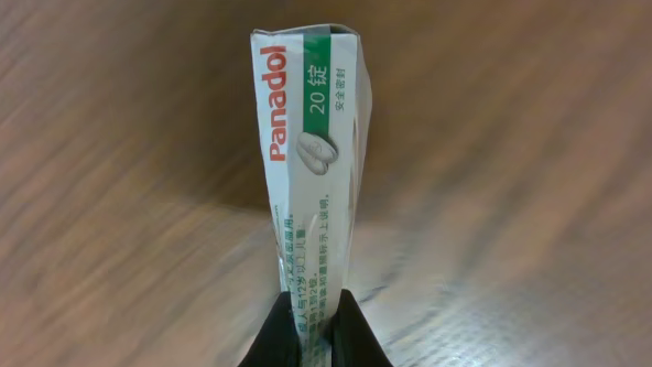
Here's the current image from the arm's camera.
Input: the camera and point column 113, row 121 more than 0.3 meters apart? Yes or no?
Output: no
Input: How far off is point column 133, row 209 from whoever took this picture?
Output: ~13.1 centimeters
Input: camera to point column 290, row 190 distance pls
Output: ~7.2 centimeters
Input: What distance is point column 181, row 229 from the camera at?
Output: ~13.1 centimeters
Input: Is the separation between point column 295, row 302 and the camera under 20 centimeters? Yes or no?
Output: yes
